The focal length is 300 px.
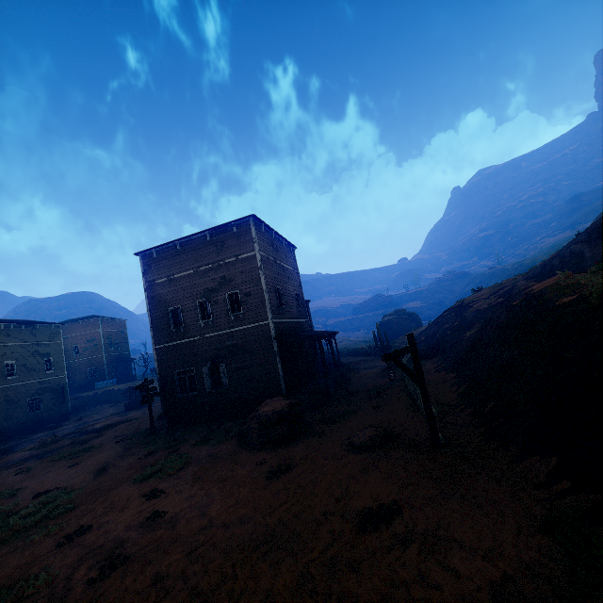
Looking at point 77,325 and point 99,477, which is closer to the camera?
point 99,477

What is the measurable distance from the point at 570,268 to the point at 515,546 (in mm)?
21984

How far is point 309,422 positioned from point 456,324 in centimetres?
1759

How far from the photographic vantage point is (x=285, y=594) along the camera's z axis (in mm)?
4602

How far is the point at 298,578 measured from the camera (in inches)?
192

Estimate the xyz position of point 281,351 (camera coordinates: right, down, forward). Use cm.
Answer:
(-114, 283, 1694)

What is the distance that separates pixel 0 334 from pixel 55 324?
19.6ft

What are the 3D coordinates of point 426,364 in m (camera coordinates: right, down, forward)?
(8.28, 4.16, 20.00)

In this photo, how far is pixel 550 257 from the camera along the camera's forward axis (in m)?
23.4

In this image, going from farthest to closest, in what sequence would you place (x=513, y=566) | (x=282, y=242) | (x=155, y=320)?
(x=282, y=242) > (x=155, y=320) > (x=513, y=566)

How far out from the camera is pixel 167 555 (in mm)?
6160

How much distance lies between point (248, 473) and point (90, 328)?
4979 cm

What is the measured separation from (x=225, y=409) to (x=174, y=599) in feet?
41.3

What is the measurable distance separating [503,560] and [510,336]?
23.0 feet

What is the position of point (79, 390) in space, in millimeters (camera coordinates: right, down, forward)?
(-34267, 13750, 46562)

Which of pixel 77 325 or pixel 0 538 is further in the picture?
pixel 77 325

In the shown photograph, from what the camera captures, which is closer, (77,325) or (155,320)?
(155,320)

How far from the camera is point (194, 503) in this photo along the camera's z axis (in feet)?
26.6

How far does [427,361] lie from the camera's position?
20.7 metres

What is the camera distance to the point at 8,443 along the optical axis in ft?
86.0

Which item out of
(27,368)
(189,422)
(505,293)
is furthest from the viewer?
(27,368)

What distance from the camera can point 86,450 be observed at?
1739cm

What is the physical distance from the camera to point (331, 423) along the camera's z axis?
1255cm
